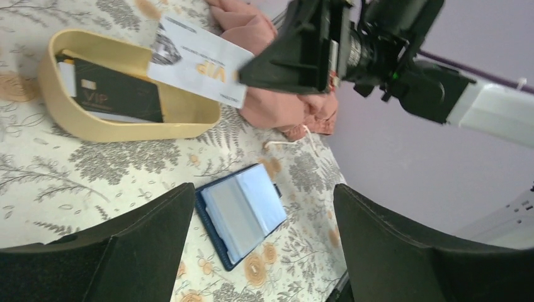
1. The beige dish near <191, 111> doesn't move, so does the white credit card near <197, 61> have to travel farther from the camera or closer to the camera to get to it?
Farther.
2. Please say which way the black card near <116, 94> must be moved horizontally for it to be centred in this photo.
Right.
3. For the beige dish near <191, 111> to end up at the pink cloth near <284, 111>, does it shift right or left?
Right.
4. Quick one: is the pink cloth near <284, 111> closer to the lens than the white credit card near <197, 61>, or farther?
Farther.
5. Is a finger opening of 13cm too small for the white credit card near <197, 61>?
No.
